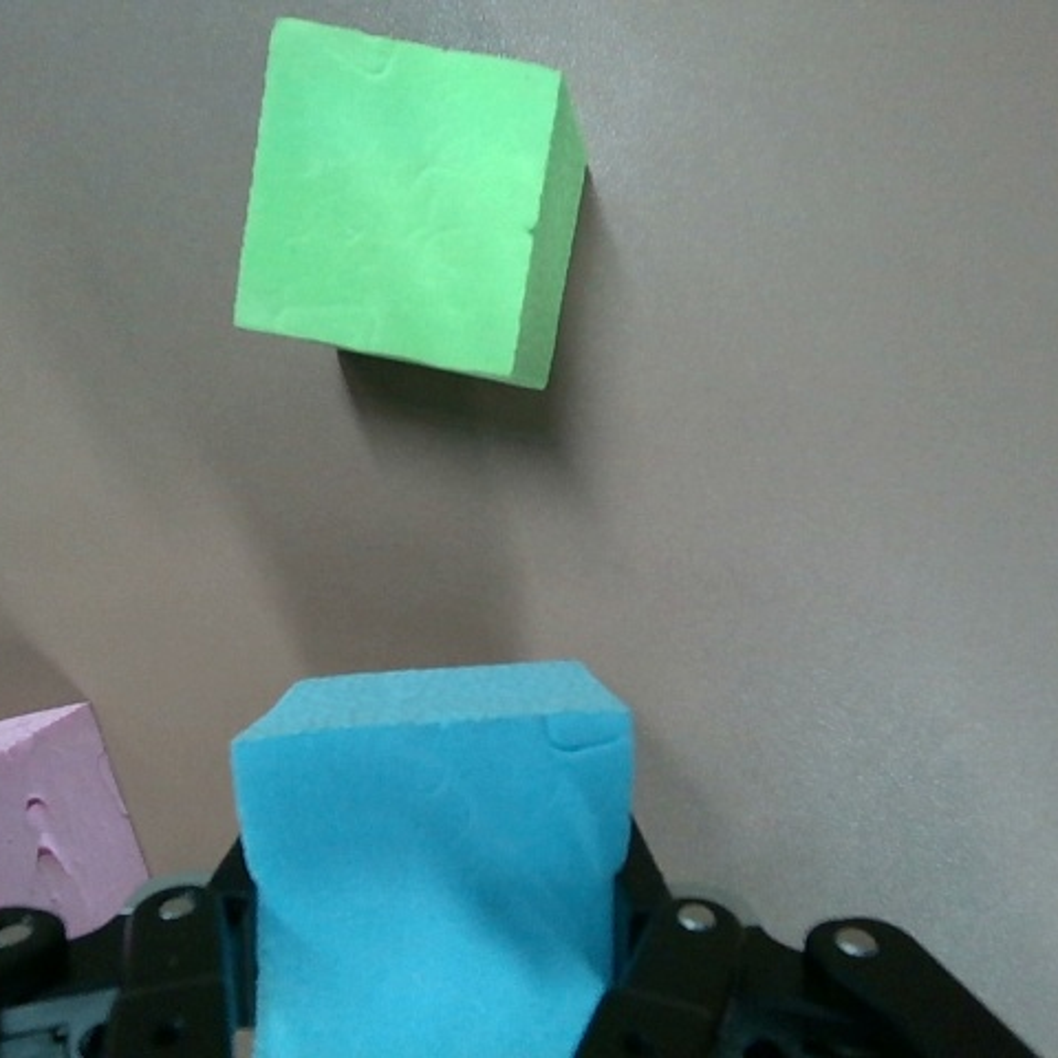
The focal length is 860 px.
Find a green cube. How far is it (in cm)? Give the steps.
Position in the image: (411, 203)
Edges: (382, 355), (439, 49)
Apparent size = √((439 − 382)² + (355 − 49)²) = 311 px
Physical size ≈ 5.9 cm
Distance = focal length × physical size / apparent size = 860 × 5.9 / 311 = 16.3 cm
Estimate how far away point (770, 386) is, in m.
0.22
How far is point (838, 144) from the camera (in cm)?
21.0
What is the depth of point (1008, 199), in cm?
20.7
